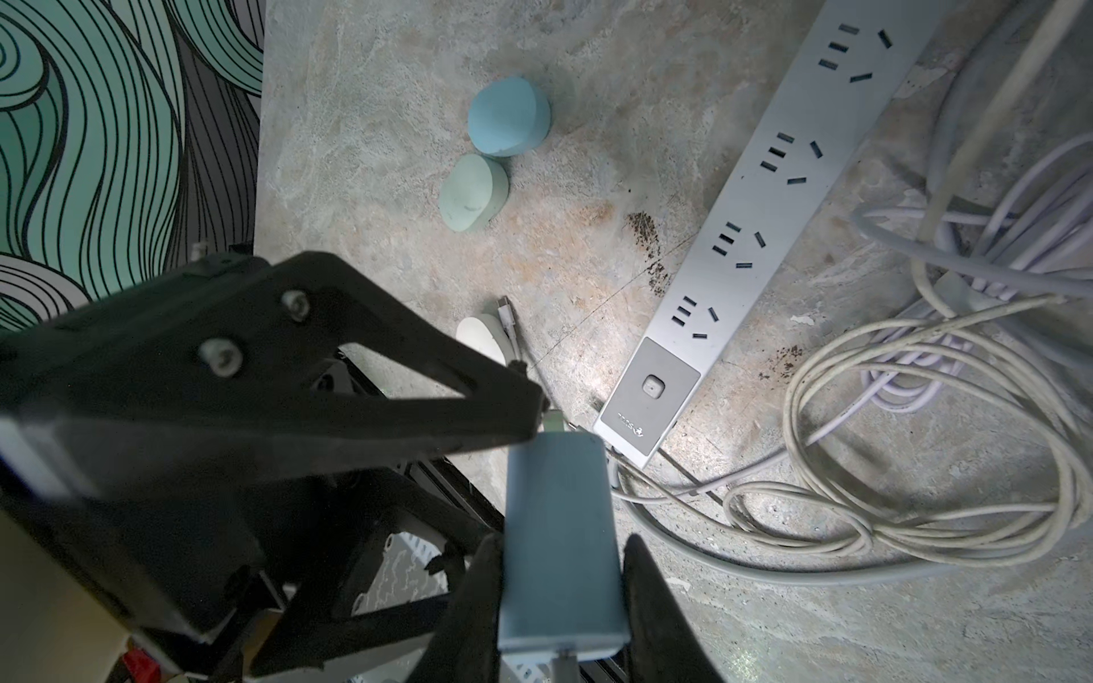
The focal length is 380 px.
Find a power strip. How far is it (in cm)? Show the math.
Location: (786, 195)
Endpoints: (724, 185), (799, 235)
Span in pixels = sqrt((799 - 724)^2 + (235 - 185)^2) = 90 px
True span ≈ 4.2 cm
Depth = focal length * true span / span in pixels = 380 * 4.2 / 90 = 17.7 cm
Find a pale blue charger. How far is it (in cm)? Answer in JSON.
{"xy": [559, 485], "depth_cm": 9.2}
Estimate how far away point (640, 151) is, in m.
0.240
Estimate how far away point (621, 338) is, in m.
0.271
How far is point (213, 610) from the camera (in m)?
0.096
